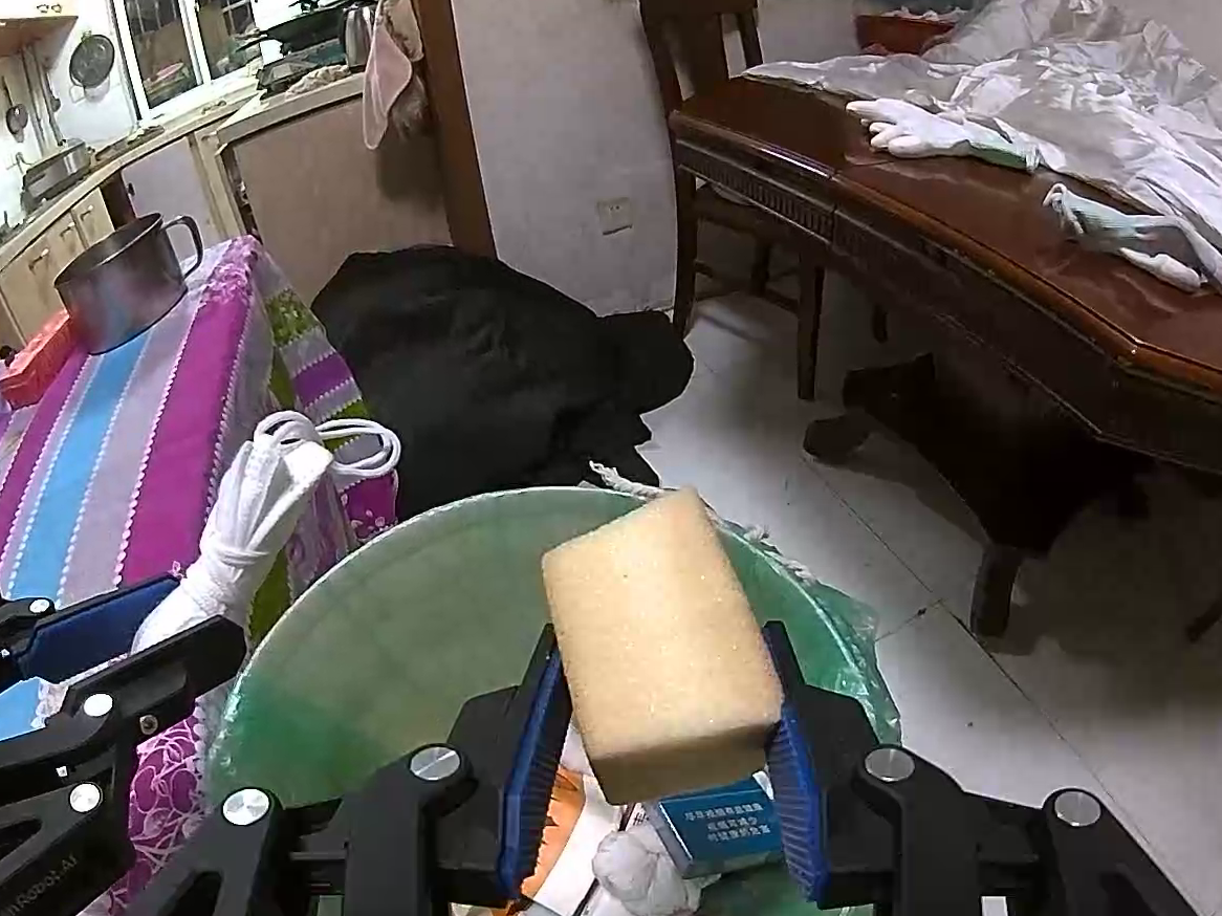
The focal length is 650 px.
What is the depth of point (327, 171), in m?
1.320
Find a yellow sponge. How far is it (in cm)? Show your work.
Location: (659, 644)
Edges: (565, 681), (755, 619)
Size in pixels = sqrt((755 - 565)**2 + (681 - 619)**2) = 200 px
Actual size ~ 3.2 cm
Depth = focal length * actual size / size in pixels = 650 * 3.2 / 200 = 10.4 cm
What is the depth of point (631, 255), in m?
1.625
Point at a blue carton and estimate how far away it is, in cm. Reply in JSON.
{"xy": [722, 822], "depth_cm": 23.9}
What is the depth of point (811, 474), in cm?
126.8
